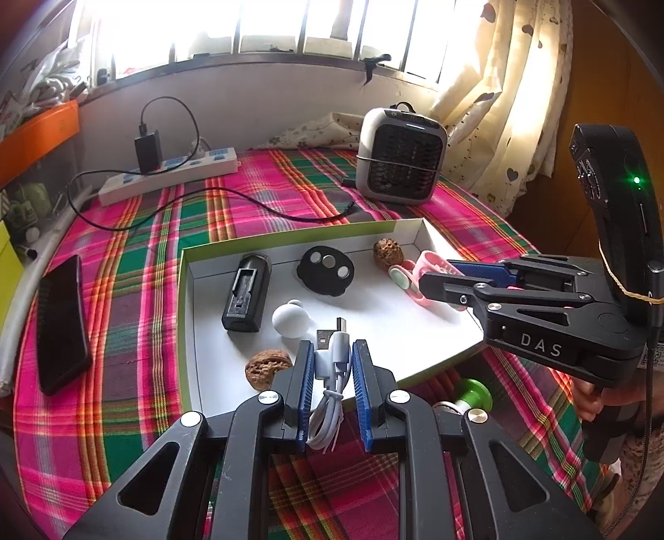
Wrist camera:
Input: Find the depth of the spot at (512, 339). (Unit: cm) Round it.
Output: The spot at (512, 339) appears at a camera distance of 9 cm.
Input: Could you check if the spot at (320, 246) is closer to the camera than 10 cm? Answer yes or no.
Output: No
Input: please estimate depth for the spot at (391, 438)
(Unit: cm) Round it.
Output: The spot at (391, 438) is at a depth of 6 cm.
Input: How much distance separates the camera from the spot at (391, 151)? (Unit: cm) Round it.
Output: The depth of the spot at (391, 151) is 29 cm.
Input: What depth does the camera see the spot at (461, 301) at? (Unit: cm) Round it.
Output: The depth at the spot at (461, 301) is 14 cm.
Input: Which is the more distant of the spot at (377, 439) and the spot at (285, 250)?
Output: Checking the spot at (377, 439) against the spot at (285, 250), the farther from the camera turns out to be the spot at (285, 250).
